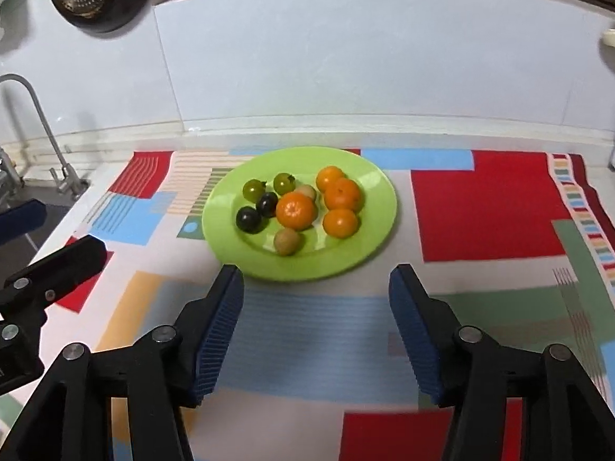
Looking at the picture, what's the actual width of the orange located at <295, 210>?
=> The orange located at <295, 210>: about 4.2 centimeters.
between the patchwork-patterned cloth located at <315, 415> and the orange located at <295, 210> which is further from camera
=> the orange
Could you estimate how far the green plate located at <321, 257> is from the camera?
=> About 30.3 centimeters from the camera.
